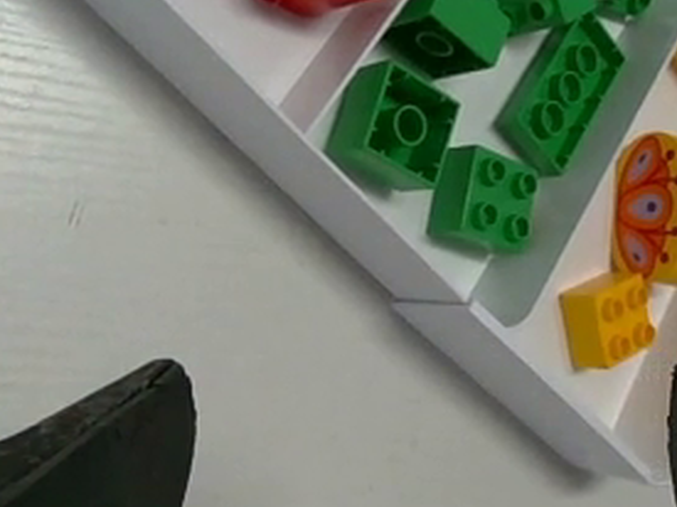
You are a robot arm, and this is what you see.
the spot at <75, 466> camera distance	10.9 cm.
depth reading for the spot at <550, 200>	36.0 cm.
estimated 3D distance, the spot at <75, 466> to the spot at <464, 427>	26.7 cm.
lens-to-spot at <345, 60> distance	30.4 cm.
the spot at <464, 427> depth (from camera)	36.2 cm.
estimated depth of the spot at <65, 377>	27.9 cm.
